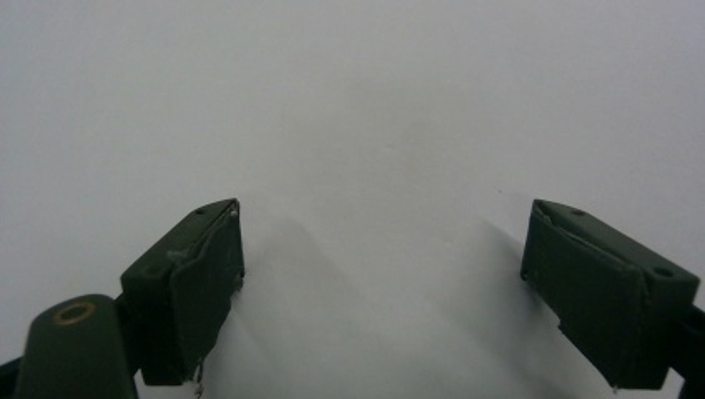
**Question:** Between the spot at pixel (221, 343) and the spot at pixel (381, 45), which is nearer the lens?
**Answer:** The spot at pixel (221, 343)

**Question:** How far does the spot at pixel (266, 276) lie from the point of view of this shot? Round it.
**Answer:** 4 in

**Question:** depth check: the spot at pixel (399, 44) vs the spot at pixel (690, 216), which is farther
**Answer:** The spot at pixel (399, 44)

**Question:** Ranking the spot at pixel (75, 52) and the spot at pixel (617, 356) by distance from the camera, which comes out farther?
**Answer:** The spot at pixel (75, 52)

